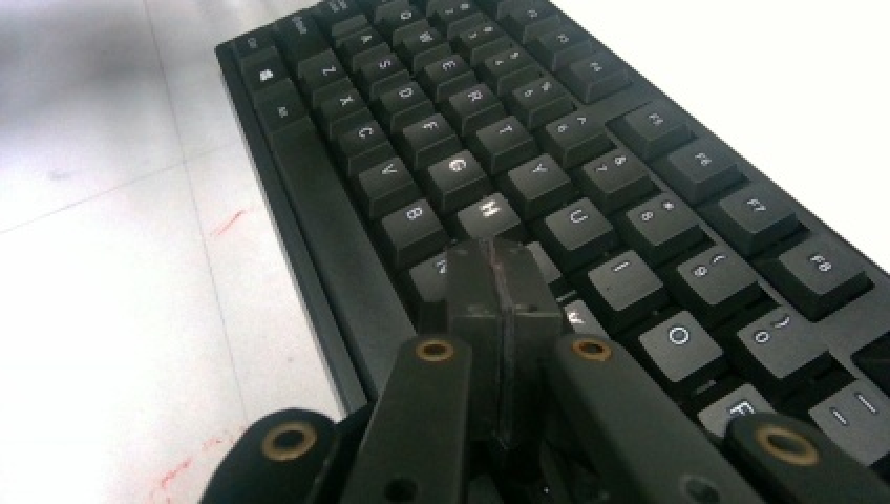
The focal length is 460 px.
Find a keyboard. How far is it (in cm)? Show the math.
Position in the image: (473, 135)
Opposite edges: (262, 183), (864, 256)
Span in the image = sqrt((864 - 262)**2 + (256 - 183)**2) = 606 px
Real span ~ 16.7 cm
Depth = focal length * real span / span in the image = 460 * 16.7 / 606 = 12.7 cm
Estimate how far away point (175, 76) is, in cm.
20.3
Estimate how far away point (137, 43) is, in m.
0.219
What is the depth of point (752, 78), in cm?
17.2
